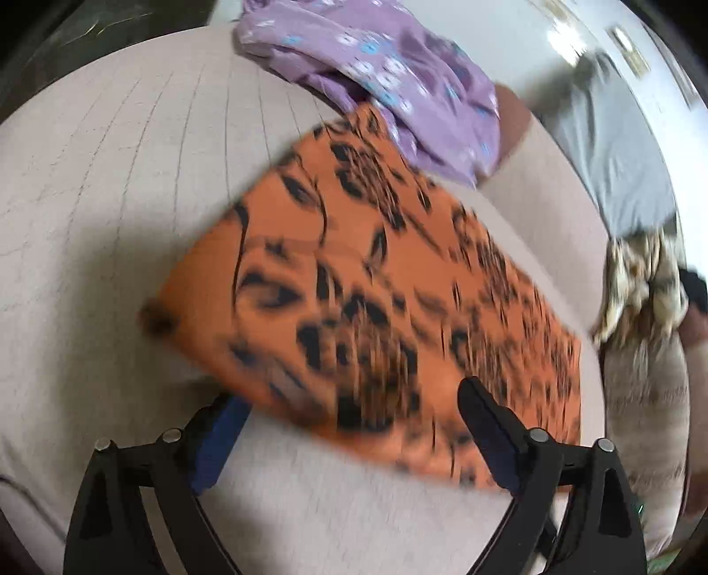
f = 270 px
viewer distance to the spot at (398, 167) - 8.8 in
the spot at (306, 182) depth - 5.5 in
the spot at (350, 494) distance from lens - 4.5 in
depth reading for the spot at (225, 508) - 3.2 in
closer: the spot at (361, 207) or the spot at (321, 123) - the spot at (361, 207)
the spot at (201, 246) camera range - 3.7 in
